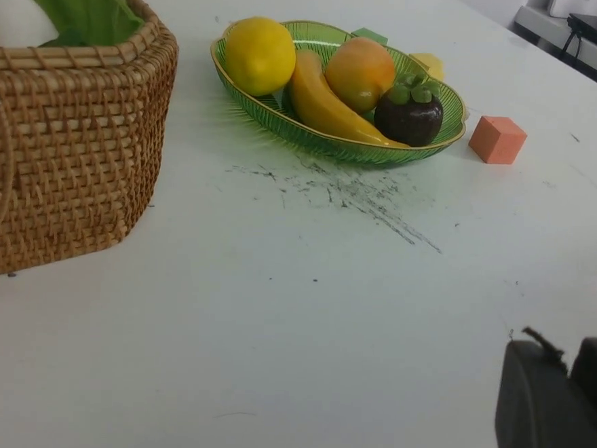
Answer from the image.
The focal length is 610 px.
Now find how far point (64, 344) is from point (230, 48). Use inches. The distance is about 12.3 inches.
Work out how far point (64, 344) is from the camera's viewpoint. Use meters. The camera is 0.311 meters from point (64, 344).
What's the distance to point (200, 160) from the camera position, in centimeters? 48.2 centimeters, roughly.
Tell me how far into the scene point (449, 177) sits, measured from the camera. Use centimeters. It's roughly 57.8 centimeters from the lens.
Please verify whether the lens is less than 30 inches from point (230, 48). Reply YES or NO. YES
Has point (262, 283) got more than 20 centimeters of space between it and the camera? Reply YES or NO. YES
